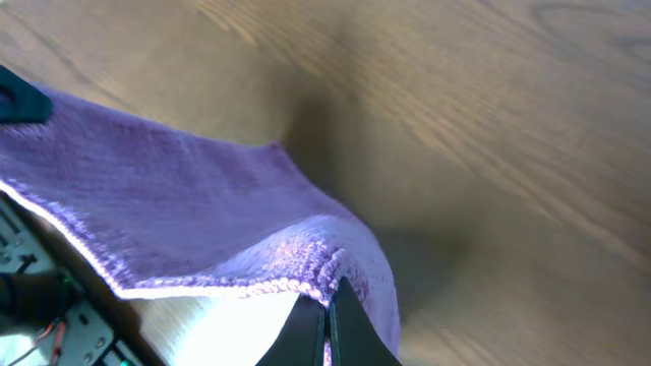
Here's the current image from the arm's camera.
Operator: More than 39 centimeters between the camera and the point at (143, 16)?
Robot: Yes
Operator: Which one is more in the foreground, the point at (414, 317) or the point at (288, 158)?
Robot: point at (414, 317)
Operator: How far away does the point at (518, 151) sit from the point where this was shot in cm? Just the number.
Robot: 37.8
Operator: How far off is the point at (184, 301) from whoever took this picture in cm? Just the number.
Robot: 38.3
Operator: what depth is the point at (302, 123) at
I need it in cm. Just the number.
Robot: 43.3
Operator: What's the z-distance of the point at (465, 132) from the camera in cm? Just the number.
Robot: 39.5
